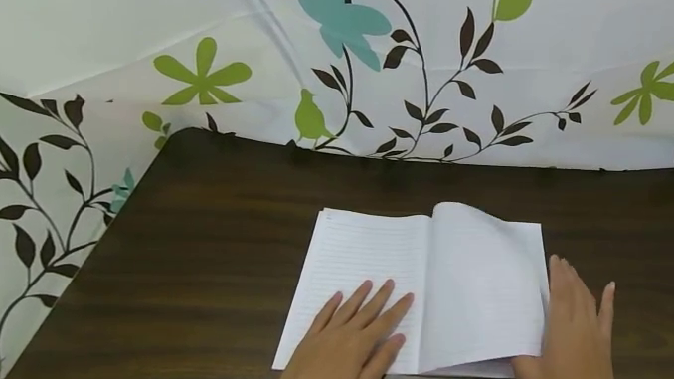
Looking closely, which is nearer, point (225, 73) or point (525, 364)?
point (525, 364)

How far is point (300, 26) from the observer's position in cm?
51.6

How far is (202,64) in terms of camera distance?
0.545 meters

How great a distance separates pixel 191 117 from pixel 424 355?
505 mm

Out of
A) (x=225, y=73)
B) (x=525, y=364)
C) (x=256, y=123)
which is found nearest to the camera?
(x=525, y=364)

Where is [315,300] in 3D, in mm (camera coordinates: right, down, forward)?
(-21, 135, 536)

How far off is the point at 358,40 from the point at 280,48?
0.461 ft

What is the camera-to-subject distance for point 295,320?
1.722 feet

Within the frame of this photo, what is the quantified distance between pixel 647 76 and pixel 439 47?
25.7 cm

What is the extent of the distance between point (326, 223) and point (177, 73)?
0.246 metres

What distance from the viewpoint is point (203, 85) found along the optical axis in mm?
566

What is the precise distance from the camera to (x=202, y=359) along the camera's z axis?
1.680ft

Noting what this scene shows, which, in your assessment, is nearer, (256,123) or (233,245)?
(233,245)

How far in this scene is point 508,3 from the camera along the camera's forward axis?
0.362 m

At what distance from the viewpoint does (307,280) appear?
555 millimetres

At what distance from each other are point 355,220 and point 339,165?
144 millimetres

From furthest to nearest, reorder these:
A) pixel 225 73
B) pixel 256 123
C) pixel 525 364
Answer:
pixel 256 123 > pixel 225 73 > pixel 525 364

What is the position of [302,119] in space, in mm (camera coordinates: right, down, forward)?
(-46, -108, 664)

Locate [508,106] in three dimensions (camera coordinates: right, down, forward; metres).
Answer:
(0.187, -0.103, 0.476)

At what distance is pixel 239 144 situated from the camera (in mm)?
740

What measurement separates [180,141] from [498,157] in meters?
0.467

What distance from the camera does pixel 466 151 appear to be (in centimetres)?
58.2
